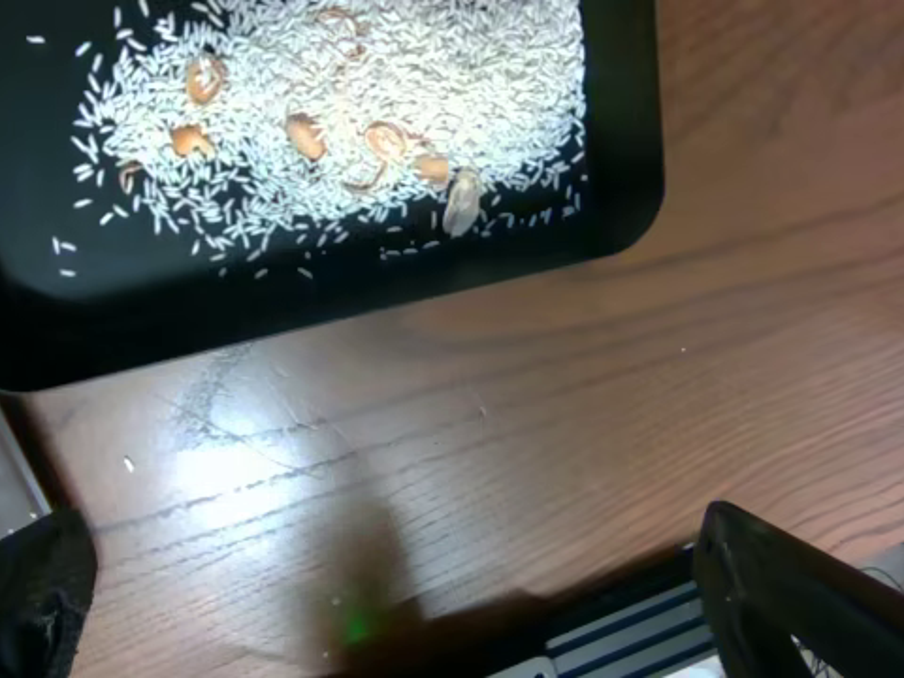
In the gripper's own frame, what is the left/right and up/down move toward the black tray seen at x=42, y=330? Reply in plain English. The in-plane displacement from the gripper axis to the black tray seen at x=42, y=330 amounts to 5.6 in left and 1.2 in down.
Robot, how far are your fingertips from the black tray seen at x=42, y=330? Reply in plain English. The black tray seen at x=42, y=330 lies roughly 8.4 in from the fingertips.
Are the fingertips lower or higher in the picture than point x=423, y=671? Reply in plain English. The fingertips are higher in the picture.
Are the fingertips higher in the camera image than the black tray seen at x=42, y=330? No.
